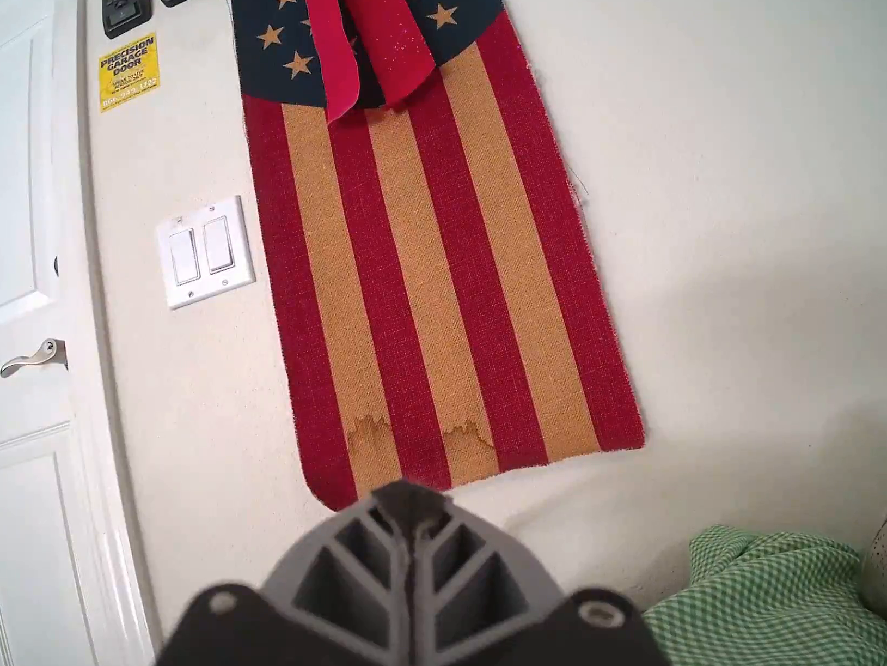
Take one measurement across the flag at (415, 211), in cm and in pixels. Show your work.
True span ≈ 34.2 cm
Opposite edges: (266, 257), (564, 167)
Span in pixels = √((564 - 266)² + (257 - 167)²) = 311 px
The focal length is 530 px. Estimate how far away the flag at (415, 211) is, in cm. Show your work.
Distance = focal length · true span / span in pixels = 530 · 34.2 / 311 = 58.3 cm
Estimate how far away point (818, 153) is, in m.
0.506
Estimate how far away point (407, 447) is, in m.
0.543
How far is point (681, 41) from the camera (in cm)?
54.9
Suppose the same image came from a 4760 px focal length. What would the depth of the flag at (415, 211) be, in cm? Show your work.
Distance = focal length · true span / span in pixels = 4760 · 34.2 / 311 = 523.4 cm
